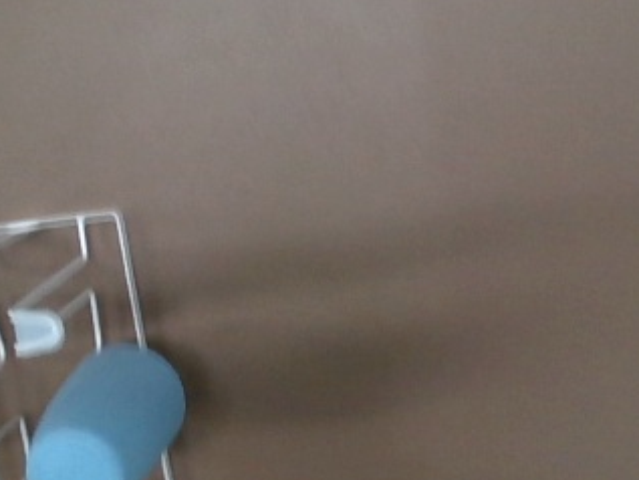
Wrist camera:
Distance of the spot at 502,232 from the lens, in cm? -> About 55.0 centimeters.
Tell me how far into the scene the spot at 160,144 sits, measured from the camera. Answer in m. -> About 0.531 meters.
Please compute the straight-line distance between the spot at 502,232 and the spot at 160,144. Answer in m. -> About 0.245 meters.
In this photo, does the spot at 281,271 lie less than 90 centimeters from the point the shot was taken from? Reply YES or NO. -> YES.
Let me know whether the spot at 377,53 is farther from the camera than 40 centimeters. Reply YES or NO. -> YES.
